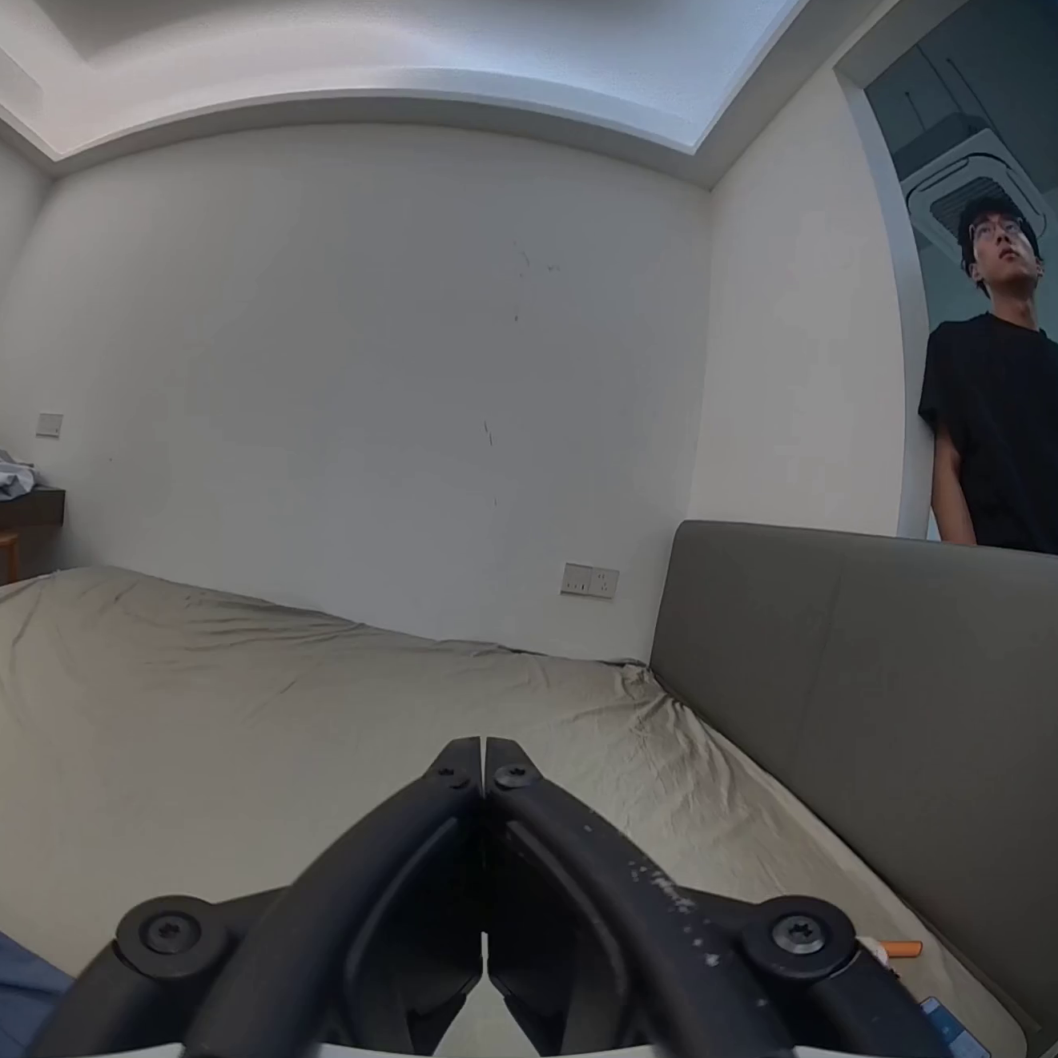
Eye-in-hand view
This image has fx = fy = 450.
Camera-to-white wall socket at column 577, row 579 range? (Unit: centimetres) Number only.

138.1

